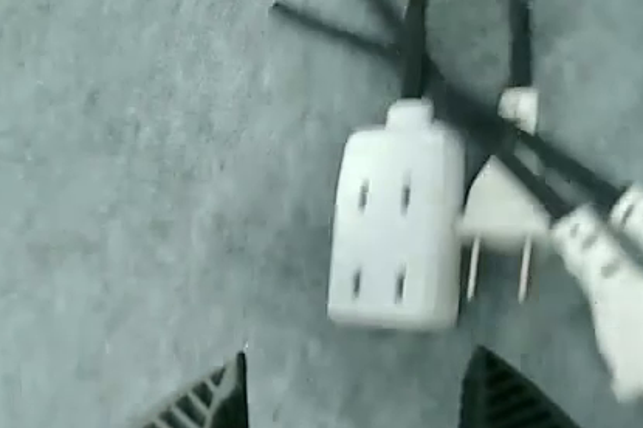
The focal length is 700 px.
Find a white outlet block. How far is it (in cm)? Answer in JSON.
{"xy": [400, 191], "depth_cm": 18.3}
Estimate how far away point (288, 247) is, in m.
0.226
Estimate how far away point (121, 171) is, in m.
0.274
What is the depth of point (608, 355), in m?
0.162
